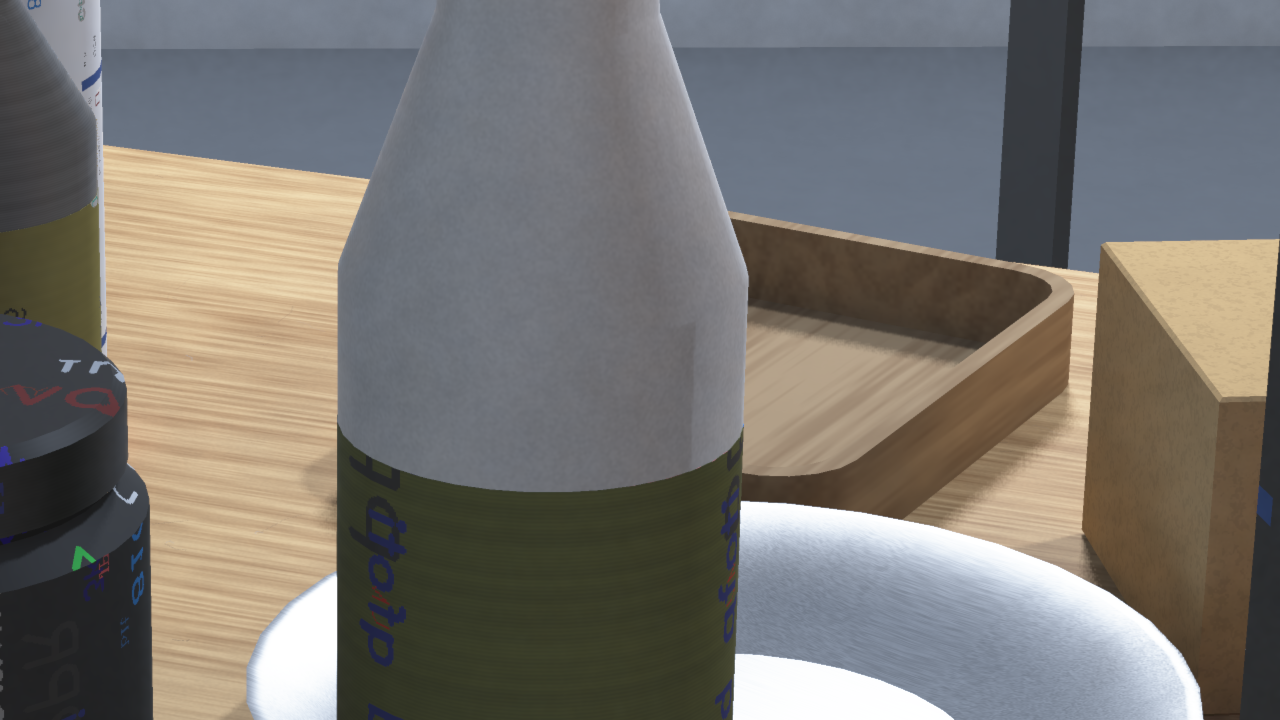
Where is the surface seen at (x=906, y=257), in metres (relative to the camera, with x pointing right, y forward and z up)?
(0.064, 0.978, 0.025)

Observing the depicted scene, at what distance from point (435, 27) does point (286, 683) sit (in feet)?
0.65

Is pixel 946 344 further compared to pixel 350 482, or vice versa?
pixel 946 344

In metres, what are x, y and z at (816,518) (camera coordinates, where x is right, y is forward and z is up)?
(0.035, 0.822, -0.032)

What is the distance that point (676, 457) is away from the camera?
58.3 centimetres

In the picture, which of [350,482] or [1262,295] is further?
[1262,295]

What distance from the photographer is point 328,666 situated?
29.86 inches

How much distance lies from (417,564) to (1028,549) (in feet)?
0.98

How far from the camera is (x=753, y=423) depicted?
920mm

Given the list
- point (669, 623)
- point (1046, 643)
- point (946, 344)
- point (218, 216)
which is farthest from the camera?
point (218, 216)

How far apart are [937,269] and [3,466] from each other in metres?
0.43

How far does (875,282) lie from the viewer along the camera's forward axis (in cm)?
98.4

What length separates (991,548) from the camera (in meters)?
0.81

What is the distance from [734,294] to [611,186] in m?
0.03

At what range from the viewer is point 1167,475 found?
0.80 m

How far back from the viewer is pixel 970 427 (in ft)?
2.96

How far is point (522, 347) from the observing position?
0.57 m

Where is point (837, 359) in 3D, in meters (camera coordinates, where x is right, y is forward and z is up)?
(0.046, 0.961, 0.000)

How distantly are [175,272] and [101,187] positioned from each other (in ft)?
0.48

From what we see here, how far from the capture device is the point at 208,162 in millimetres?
1105

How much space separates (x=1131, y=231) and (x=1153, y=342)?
2.88 metres

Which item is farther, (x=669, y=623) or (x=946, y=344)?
(x=946, y=344)

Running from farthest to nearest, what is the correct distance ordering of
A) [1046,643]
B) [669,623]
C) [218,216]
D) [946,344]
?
1. [218,216]
2. [946,344]
3. [1046,643]
4. [669,623]
